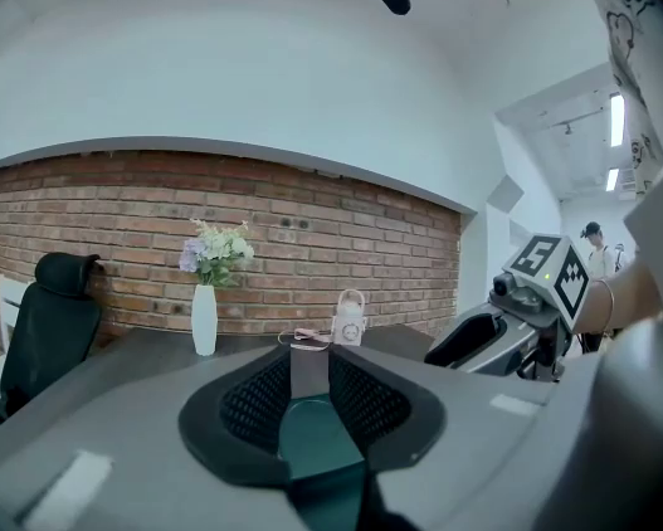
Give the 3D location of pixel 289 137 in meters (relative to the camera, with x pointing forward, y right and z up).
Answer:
(0.549, -0.131, 0.428)

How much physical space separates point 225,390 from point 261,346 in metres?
0.600

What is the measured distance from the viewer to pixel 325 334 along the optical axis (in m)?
0.739

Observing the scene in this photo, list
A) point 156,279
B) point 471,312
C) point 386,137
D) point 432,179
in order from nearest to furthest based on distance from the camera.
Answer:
point 471,312 < point 156,279 < point 386,137 < point 432,179

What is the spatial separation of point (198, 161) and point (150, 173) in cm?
19.3

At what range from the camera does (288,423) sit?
0.228 m

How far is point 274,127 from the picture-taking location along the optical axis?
525 mm

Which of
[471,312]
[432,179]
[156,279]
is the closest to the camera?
[471,312]

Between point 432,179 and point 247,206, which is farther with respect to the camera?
point 432,179

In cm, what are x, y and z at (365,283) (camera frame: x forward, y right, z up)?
(85.0, 15.2, -8.2)

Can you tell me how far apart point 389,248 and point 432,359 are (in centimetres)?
74.3

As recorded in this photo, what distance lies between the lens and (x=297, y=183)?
705mm

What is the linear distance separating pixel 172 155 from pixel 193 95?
0.770 feet

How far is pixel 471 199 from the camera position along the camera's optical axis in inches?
38.45

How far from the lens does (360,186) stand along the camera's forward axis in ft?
2.697

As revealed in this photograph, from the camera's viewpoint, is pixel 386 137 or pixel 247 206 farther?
pixel 386 137

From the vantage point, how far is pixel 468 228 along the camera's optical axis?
1.098 metres

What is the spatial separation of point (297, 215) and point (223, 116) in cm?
44.3

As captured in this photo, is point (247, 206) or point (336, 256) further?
point (336, 256)

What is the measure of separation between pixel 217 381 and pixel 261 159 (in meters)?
0.720

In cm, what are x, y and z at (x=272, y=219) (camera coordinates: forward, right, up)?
(67.4, -21.9, 17.2)

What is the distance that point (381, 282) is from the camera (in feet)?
2.911

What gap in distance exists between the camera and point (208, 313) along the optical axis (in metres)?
0.458
